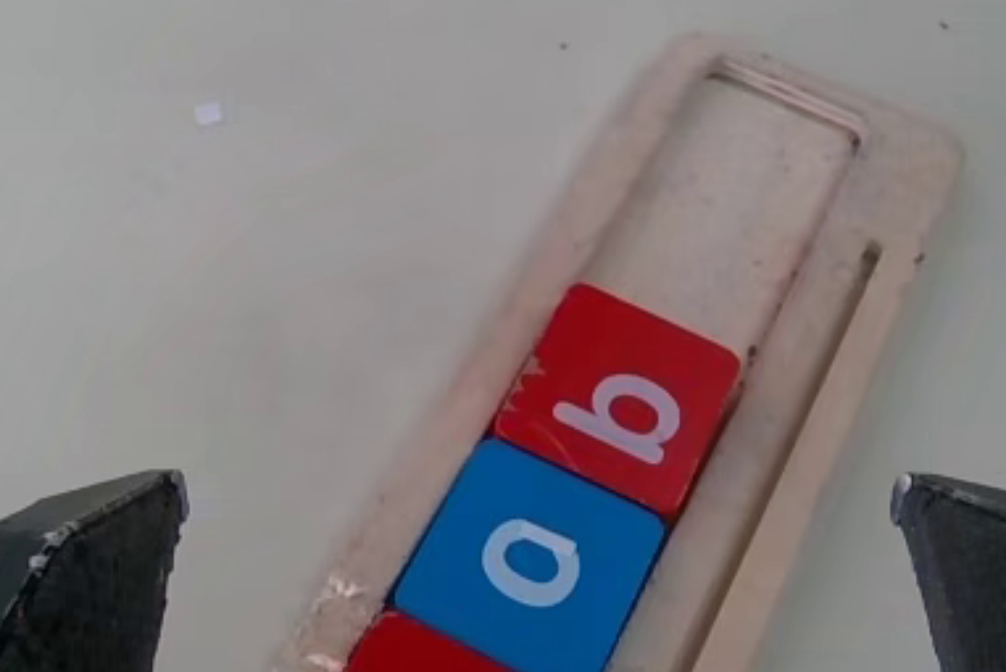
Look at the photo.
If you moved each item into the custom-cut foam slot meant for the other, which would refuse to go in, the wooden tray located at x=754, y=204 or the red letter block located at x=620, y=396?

the wooden tray

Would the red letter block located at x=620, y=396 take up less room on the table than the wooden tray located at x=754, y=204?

yes

